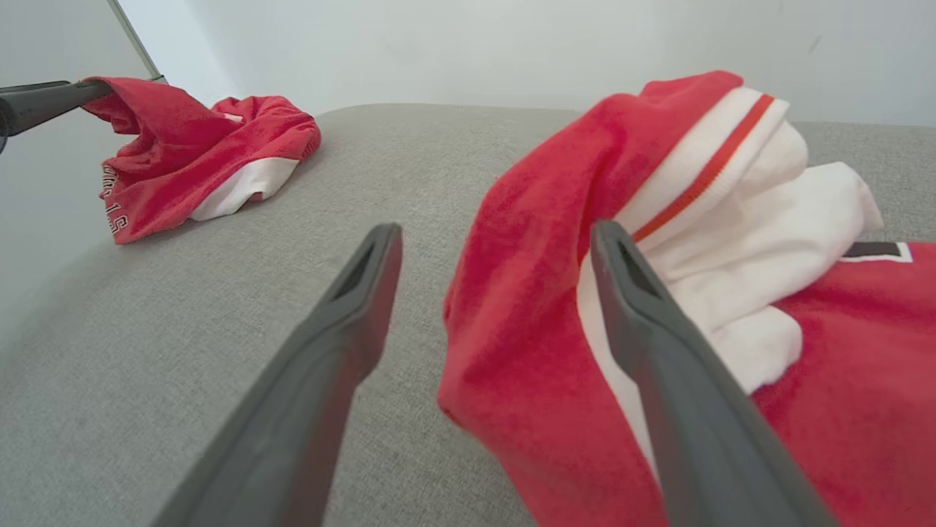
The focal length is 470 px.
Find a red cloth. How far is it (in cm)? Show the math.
Position in the image: (192, 146)
Edges: (104, 161), (315, 122)
Apparent size = √((315 − 104)² + (161 − 122)²) = 215 px
Actual size ≈ 17.9 cm
Depth = focal length × actual size / apparent size = 470 × 17.9 / 215 = 39.1 cm
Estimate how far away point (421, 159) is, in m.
0.38
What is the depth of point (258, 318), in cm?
26.2
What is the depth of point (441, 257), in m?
0.26
